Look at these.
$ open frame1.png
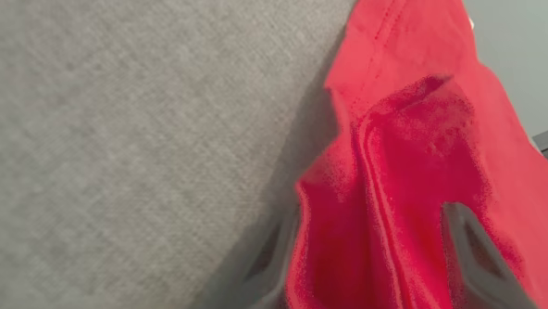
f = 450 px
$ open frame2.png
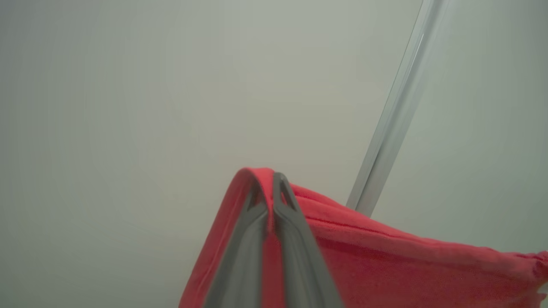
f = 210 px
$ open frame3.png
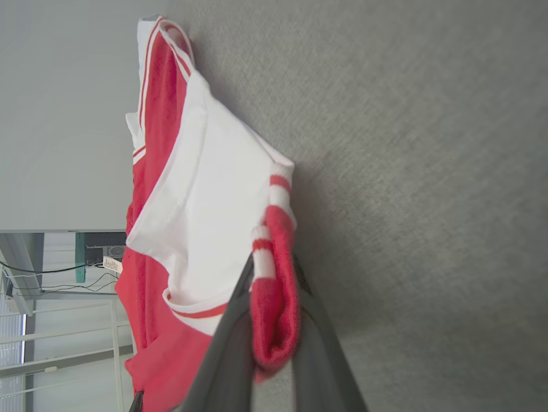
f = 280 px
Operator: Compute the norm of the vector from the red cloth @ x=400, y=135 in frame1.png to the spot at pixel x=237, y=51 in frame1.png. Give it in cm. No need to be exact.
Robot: That's roughly 5 centimeters.
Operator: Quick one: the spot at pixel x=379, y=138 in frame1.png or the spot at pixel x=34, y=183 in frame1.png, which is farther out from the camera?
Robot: The spot at pixel x=379, y=138 in frame1.png sits farther back.
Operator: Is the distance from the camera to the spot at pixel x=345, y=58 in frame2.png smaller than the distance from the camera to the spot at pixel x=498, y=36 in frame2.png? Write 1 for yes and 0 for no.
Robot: 1
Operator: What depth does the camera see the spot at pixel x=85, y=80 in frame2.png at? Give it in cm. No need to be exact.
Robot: The camera is 28 centimeters from the spot at pixel x=85, y=80 in frame2.png.
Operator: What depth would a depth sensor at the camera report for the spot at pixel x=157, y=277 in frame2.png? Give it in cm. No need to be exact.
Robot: That's 39 centimeters.
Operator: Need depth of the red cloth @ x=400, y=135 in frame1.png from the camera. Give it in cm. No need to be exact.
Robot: Around 14 centimeters.
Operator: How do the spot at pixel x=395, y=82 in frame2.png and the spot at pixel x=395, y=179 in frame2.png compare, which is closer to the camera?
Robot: Pretty sure it's the spot at pixel x=395, y=82 in frame2.png.
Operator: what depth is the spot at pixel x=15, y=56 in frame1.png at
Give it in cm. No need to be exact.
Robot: Roughly 9 centimeters from the viewpoint.
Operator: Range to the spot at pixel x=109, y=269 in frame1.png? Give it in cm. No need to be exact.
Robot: It's about 9 centimeters away.
